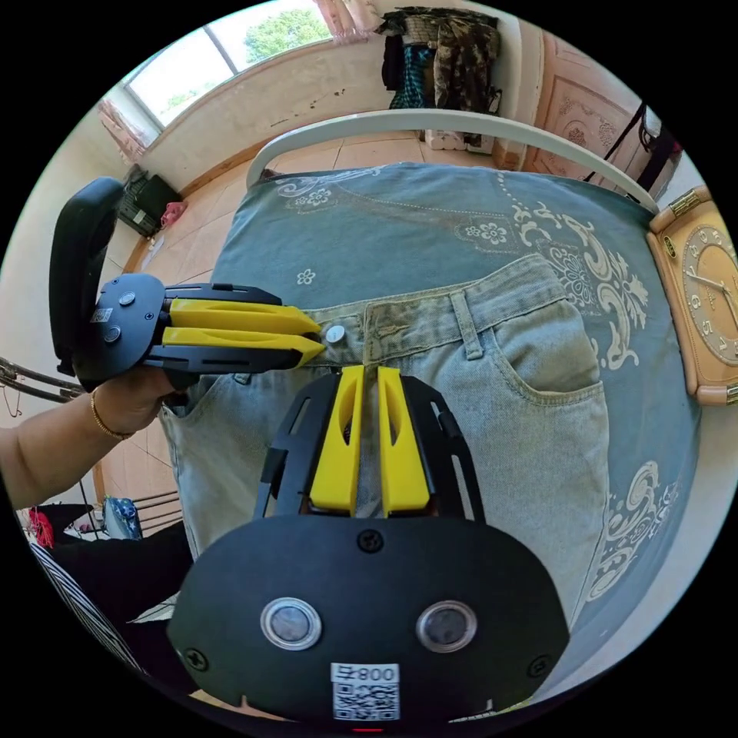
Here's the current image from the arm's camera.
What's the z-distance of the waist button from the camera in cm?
~17.2 centimeters.
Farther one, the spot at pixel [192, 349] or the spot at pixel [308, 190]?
The spot at pixel [308, 190].
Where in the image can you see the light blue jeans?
[492, 430]
